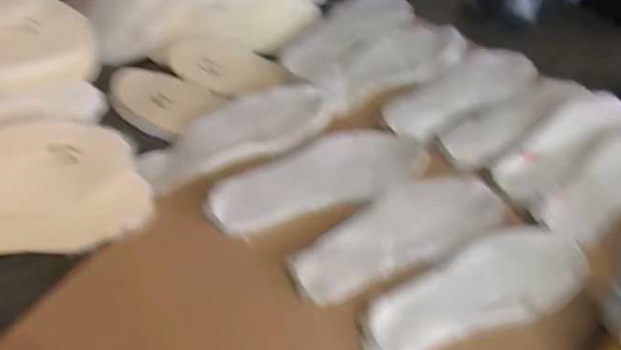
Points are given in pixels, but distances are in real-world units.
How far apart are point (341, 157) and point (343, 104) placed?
98 mm

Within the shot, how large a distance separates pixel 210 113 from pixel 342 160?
190 mm

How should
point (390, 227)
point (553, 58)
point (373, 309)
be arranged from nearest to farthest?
point (373, 309)
point (390, 227)
point (553, 58)

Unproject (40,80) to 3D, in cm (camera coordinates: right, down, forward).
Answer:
(-28.1, -9.8, 55.6)

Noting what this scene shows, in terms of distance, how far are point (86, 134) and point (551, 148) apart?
59.0 centimetres

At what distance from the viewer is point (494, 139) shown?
72.6 cm

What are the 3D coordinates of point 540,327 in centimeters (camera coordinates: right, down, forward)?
(25.3, 16.8, 58.0)

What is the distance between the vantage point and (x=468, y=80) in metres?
0.784

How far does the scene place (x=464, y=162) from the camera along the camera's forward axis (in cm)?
70.5

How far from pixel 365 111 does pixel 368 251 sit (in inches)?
8.84

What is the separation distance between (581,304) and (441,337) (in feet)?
0.570

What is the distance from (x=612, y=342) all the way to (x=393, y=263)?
0.239m

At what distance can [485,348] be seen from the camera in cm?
57.2

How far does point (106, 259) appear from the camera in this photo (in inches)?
22.66

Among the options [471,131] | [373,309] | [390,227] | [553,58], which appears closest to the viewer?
[373,309]

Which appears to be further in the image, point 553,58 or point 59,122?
point 553,58

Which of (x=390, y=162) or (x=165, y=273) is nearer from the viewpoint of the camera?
(x=165, y=273)

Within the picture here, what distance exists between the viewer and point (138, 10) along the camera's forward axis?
743 millimetres

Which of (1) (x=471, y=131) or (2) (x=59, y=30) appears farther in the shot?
(1) (x=471, y=131)

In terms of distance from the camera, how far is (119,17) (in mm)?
737

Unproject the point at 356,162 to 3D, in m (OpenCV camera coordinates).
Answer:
(0.059, -0.016, 0.676)

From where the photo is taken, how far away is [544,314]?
0.585 meters

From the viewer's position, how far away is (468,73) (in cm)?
79.4
